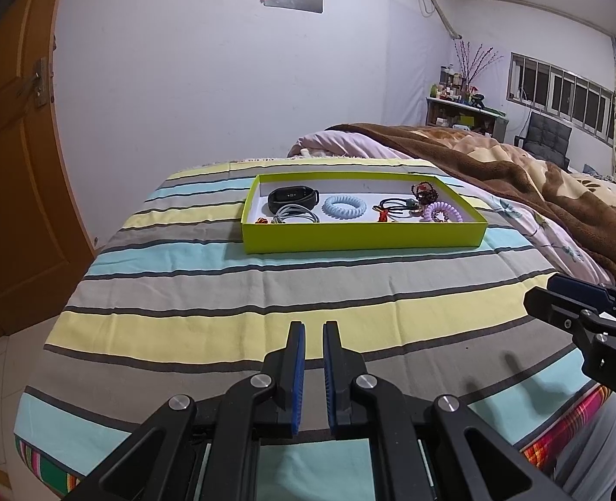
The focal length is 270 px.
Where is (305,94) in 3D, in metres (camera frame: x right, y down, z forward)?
(-0.021, -0.918, 1.376)

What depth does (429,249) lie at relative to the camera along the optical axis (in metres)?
0.272

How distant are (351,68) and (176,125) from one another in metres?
1.157

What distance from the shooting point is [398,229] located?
0.255 meters

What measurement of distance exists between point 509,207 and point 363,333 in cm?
53.9

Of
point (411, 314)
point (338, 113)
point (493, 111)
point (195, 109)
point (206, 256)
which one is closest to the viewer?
point (411, 314)

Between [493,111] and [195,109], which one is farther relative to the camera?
[493,111]

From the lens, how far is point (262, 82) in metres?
1.194

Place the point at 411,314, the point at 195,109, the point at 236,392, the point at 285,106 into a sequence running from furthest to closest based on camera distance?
the point at 285,106, the point at 195,109, the point at 411,314, the point at 236,392

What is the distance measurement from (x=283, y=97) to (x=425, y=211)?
1312 millimetres

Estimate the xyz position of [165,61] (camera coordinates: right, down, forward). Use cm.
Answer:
(-65.8, -86.8, 85.1)

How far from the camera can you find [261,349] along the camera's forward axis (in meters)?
0.173

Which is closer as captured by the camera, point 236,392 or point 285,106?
point 236,392

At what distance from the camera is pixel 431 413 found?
0.059 metres

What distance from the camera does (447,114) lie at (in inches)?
83.12

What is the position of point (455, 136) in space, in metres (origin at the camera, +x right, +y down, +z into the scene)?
(0.697, -0.549, 1.039)

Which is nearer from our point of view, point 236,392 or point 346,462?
point 236,392

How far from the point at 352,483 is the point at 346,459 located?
1.5 centimetres

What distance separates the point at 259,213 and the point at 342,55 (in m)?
1.603

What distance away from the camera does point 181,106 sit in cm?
102.0

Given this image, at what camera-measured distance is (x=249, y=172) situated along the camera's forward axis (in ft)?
1.542

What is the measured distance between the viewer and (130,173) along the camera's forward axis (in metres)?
1.021

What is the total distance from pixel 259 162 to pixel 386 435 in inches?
21.00
